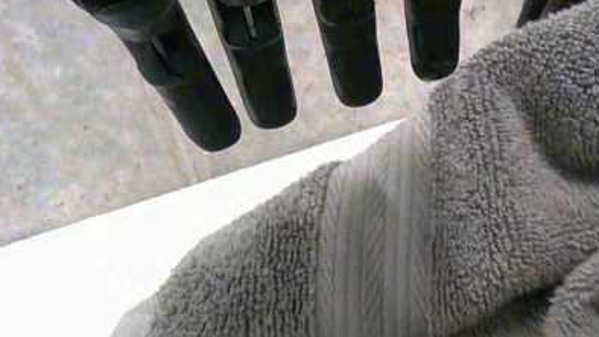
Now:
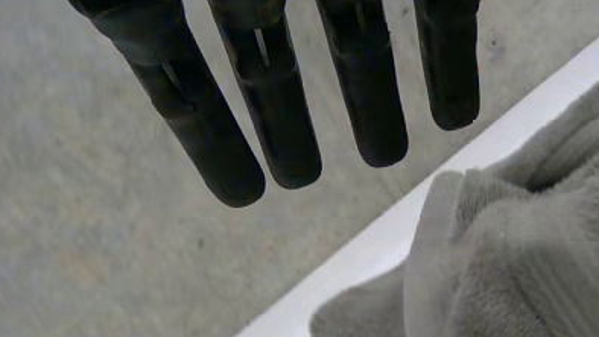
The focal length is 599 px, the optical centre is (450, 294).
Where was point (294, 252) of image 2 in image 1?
[47, 200]
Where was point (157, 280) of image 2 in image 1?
out of view
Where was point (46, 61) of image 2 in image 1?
out of view
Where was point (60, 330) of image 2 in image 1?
out of view
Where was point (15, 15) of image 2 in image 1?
out of view
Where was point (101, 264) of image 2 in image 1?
out of view
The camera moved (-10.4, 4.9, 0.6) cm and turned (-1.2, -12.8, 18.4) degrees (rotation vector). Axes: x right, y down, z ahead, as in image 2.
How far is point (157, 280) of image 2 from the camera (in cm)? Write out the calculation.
In image 1: out of view, so can't triangulate
Depth by eye ≈ 61.4 cm
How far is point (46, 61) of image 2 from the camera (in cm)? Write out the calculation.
In image 1: out of view, so can't triangulate
Depth by eye ≈ 54.9 cm
